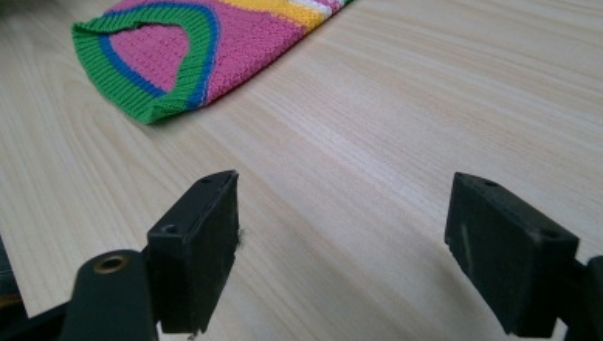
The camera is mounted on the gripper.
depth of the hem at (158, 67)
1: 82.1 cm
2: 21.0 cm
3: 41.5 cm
2
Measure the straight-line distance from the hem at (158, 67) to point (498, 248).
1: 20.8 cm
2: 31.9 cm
1
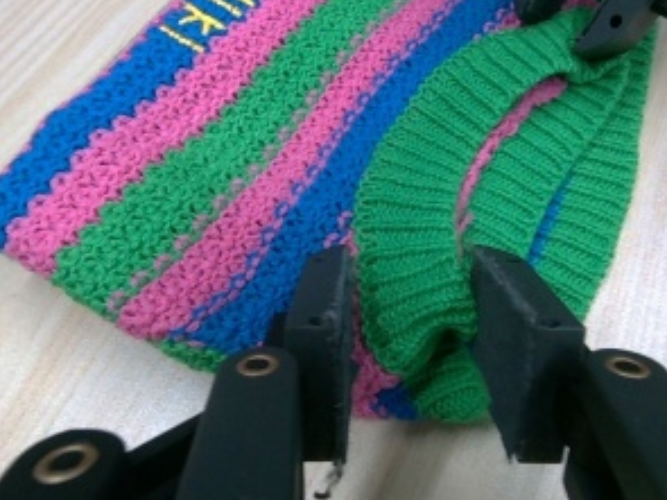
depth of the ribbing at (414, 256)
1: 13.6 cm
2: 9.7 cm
2
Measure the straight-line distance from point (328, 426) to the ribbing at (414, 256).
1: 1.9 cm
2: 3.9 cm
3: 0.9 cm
2
